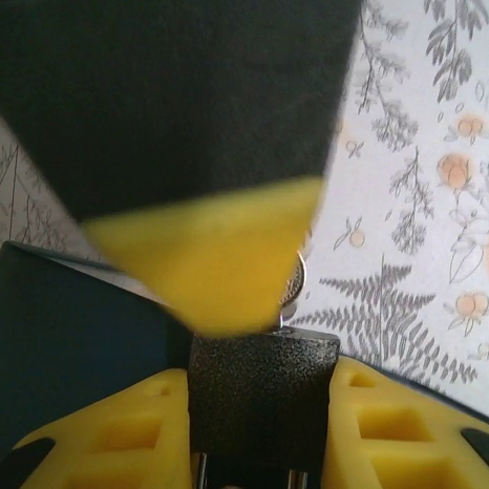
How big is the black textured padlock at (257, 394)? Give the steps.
Real size ≈ 2.5 cm
Edges: (248, 458), (267, 333)
Size in pixels = √((267 - 248)² + (458 - 333)²) = 126 px
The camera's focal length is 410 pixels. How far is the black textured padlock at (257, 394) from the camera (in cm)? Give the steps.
Distance = focal length × real size / size in pixels = 410 × 2.5 / 126 = 8.1 cm
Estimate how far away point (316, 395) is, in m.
0.078
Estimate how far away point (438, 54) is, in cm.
23.2
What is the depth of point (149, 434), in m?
0.071
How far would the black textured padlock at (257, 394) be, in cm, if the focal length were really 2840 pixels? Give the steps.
Distance = focal length × real size / size in pixels = 2840 × 2.5 / 126 = 56.3 cm
